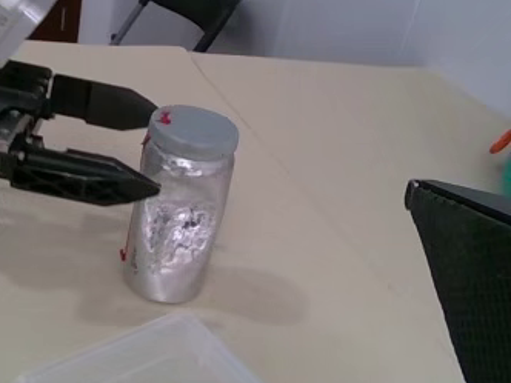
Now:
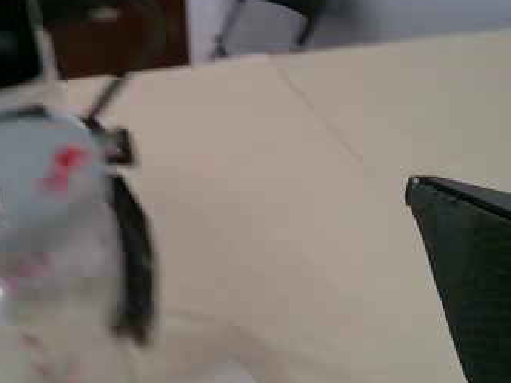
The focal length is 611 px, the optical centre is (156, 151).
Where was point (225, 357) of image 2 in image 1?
[169, 299]
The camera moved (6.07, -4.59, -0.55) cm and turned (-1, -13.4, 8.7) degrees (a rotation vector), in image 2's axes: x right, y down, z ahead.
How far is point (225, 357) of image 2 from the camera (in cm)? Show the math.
Match in image 1: (169, 299)
Lens distortion: small
Without the rotation = (169, 299) rotated by (1, 13.4, -8.7) degrees = (337, 278)
Parallax in x = 337 - 225 = 112 px
Pixels from centre = 337 - 156 = 181 px
Depth = (focal length · move right - pixels from centre · move ahead) / parallax = (611 · 6.07 - 181 · (-0.55)) / 112 = (3708.77 - (-99.55)) / 112 = 3808.32 / 112 = 34.0 cm
